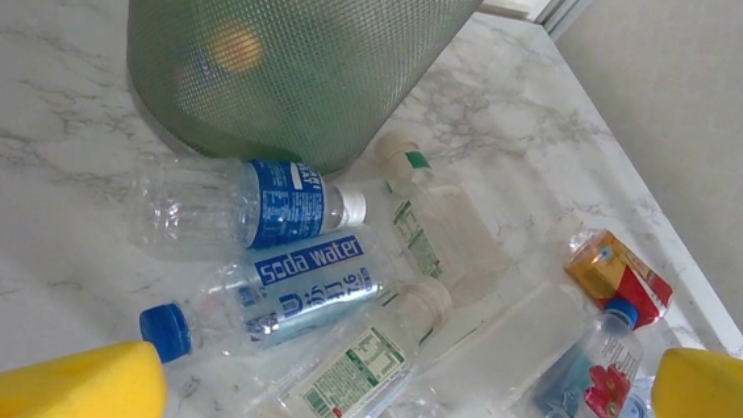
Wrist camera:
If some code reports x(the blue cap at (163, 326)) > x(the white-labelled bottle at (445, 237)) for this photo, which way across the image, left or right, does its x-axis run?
left
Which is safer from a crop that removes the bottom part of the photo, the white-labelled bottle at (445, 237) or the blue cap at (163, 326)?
the white-labelled bottle
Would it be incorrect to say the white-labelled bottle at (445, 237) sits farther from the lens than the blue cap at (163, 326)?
no
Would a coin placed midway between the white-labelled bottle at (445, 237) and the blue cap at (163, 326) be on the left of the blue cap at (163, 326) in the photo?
no
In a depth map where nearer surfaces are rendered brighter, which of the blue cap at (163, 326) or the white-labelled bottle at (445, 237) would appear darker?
the white-labelled bottle
